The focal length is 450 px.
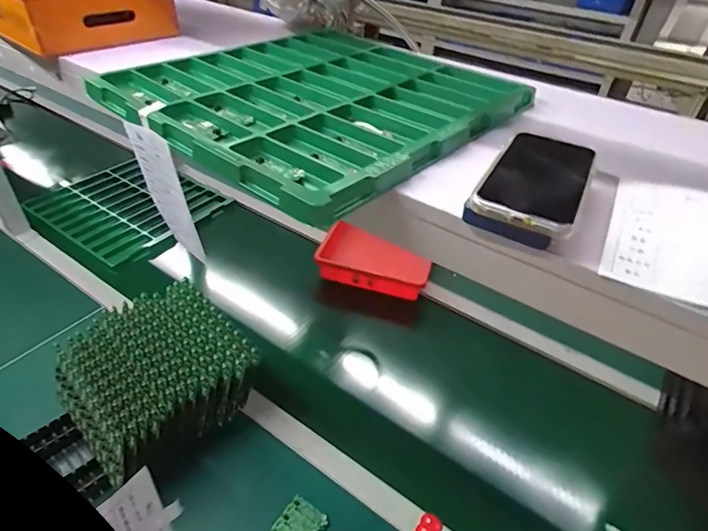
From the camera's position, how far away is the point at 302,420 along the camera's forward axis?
0.72 meters

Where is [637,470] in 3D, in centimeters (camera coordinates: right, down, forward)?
(47.3, 34.2, 75.4)

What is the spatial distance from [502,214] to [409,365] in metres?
0.90

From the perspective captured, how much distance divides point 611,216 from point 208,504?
0.65 m

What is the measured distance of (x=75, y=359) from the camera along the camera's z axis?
64.5 cm

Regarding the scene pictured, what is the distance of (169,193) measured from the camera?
48.5 centimetres

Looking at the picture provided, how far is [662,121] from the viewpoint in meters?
0.59

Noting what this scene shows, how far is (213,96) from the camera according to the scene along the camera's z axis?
19.31 inches

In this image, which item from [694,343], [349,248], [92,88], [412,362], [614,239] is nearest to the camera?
[694,343]

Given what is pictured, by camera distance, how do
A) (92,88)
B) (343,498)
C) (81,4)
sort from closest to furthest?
(92,88)
(81,4)
(343,498)

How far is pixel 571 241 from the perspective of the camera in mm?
345

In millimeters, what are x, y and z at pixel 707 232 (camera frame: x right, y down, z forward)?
(273, -26, 349)

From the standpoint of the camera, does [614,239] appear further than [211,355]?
No

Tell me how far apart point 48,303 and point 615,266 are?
3.897 ft

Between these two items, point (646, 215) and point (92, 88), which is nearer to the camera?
point (646, 215)

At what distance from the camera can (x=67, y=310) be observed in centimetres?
107.9

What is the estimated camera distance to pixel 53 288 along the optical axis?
1.05 meters

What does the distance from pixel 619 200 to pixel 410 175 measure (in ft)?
0.59

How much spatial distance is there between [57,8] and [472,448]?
3.932ft

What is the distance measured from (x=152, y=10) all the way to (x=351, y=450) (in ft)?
2.41

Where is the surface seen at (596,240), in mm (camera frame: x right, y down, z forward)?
(186, -19, 346)

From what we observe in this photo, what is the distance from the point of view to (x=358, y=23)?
2.475 ft
